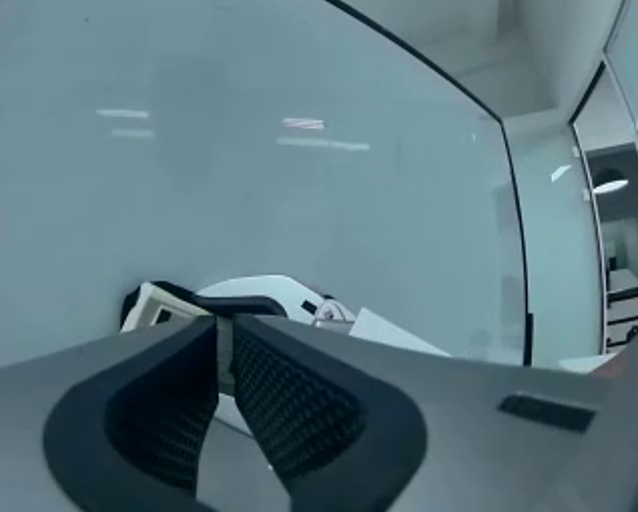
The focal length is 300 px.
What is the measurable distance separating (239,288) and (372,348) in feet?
0.551

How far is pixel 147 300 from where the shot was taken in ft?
0.665

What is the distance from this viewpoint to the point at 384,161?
44.9cm

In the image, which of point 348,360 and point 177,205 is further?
point 177,205

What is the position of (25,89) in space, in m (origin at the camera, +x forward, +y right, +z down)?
(0.147, -0.240, -0.129)

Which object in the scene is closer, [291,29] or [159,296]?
[159,296]

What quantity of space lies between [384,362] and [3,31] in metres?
0.364

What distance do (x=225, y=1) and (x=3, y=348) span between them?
1.447 feet

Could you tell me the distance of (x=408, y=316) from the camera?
46.6 cm

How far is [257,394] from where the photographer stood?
0.108 m

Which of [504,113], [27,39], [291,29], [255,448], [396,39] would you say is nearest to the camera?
[27,39]

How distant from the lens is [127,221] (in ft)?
0.712

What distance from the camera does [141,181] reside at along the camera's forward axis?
0.224 meters

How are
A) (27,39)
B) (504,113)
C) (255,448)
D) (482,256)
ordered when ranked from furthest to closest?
(504,113) → (482,256) → (255,448) → (27,39)

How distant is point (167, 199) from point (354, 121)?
291 millimetres

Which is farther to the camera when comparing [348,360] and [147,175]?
[147,175]

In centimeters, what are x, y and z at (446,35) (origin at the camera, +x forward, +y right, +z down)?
(243.2, 135.0, -196.2)

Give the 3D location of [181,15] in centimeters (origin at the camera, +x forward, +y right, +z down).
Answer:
(24.1, -14.0, -26.5)

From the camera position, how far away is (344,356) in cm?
9.1

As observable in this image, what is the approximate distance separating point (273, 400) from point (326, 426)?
0.025 m

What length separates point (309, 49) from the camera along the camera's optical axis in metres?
0.367

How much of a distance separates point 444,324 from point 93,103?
1.925 ft

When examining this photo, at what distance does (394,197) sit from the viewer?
1.502 feet
